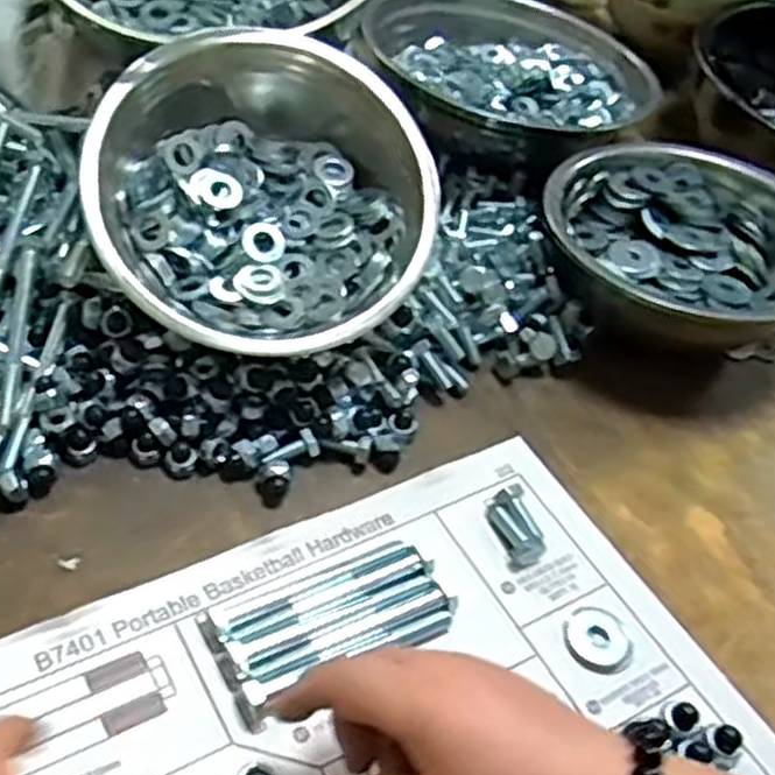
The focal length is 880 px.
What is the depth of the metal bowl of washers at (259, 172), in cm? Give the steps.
Edges: (78, 193), (442, 193)
Physical size ~ 20.1 cm
Size in the image = 442 - 78 = 364 px
Depth = focal length * physical size / size in the image = 880 * 20.1 / 364 = 48.6 cm
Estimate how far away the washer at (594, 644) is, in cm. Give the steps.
Edges: (564, 642), (632, 642)
Physical size ~ 3.2 cm
Size in the image = 632 - 564 = 68 px
Depth = focal length * physical size / size in the image = 880 * 3.2 / 68 = 41.4 cm
